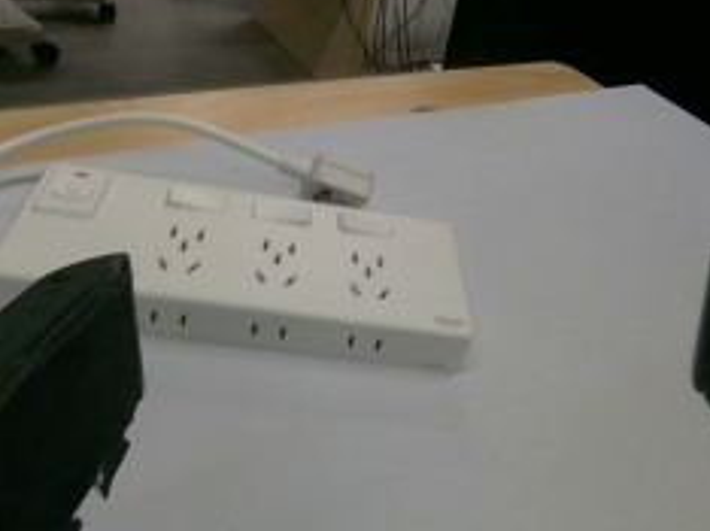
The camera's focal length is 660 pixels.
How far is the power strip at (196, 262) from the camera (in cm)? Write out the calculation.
Actual size ≈ 21.0 cm
Edges: (11, 233), (466, 304)
Size in the image = √((466 − 11)² + (304 − 233)²) = 461 px
Depth = focal length × actual size ÷ size in the image = 660 × 21.0 ÷ 461 = 30.1 cm
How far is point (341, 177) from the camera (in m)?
0.364
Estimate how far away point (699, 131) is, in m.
0.608
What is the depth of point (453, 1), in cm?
184.1
